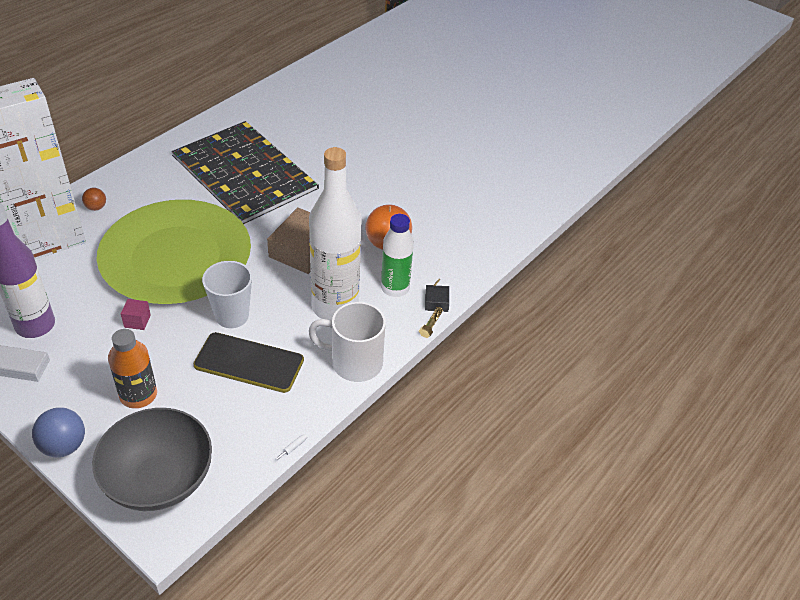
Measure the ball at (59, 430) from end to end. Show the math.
Actual span ≈ 6.5 cm
Edge pixels: (40, 451), (76, 414)
Span in pixels = sqrt((76 - 40)^2 + (451 - 414)^2) = 52 px
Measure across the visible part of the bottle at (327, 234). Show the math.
Actual span ≈ 7.4 cm
Edge pixels: (309, 234), (360, 234)
Span in pixels = 360 - 309 = 51 px
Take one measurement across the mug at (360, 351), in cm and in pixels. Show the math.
Actual span ≈ 11.1 cm
Edge pixels: (338, 310), (374, 376)
Span in pixels = sqrt((374 - 338)^2 + (376 - 310)^2) = 75 px
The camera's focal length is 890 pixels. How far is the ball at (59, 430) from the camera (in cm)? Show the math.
Depth = focal length * actual span / span in pixels = 890 * 6.5 / 52 = 111.2 cm
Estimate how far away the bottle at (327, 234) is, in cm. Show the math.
Depth = focal length * actual span / span in pixels = 890 * 7.4 / 51 = 129.1 cm
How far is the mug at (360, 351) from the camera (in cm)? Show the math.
Depth = focal length * actual span / span in pixels = 890 * 11.1 / 75 = 131.7 cm
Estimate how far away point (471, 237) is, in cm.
154.9
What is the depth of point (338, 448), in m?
1.948
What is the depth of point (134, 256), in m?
1.469
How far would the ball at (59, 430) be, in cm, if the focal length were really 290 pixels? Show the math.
Depth = focal length * actual span / span in pixels = 290 * 6.5 / 52 = 36.2 cm
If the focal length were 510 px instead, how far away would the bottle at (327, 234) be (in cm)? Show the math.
Depth = focal length * actual span / span in pixels = 510 * 7.4 / 51 = 74.0 cm
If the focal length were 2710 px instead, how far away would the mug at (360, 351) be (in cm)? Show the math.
Depth = focal length * actual span / span in pixels = 2710 * 11.1 / 75 = 401.1 cm
